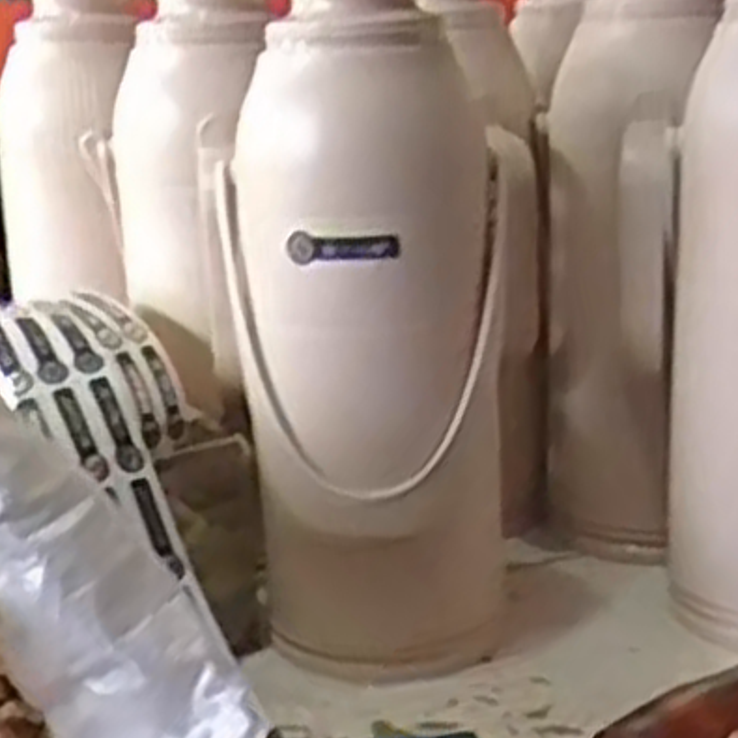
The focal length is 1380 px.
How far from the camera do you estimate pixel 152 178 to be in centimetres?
82.7

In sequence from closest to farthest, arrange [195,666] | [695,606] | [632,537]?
[195,666] → [695,606] → [632,537]

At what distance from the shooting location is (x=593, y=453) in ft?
2.834

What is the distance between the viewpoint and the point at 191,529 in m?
0.725

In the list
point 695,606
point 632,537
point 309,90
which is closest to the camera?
point 309,90

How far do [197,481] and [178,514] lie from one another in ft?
0.072

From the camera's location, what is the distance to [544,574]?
2.795 ft

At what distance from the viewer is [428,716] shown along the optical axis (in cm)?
69.1

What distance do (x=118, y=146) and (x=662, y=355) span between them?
348 mm

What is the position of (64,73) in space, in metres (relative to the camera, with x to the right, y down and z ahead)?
(-0.195, -0.188, 0.898)

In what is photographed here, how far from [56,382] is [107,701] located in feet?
0.876

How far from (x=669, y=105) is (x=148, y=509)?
371 millimetres

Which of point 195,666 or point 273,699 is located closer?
point 195,666

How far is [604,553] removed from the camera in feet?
2.921

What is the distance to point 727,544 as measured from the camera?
72.4 cm

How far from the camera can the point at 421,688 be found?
71.6cm

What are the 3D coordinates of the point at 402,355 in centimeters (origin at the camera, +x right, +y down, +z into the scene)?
(1.7, -0.6, 68.8)

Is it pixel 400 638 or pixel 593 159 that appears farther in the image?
pixel 593 159

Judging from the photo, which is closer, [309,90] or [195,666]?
[195,666]

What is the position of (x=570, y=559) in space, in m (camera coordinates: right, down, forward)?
(0.130, 0.123, 0.878)

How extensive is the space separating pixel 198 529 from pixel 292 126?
21.6 centimetres

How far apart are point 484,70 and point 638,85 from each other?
121 millimetres

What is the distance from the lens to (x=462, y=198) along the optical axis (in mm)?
689
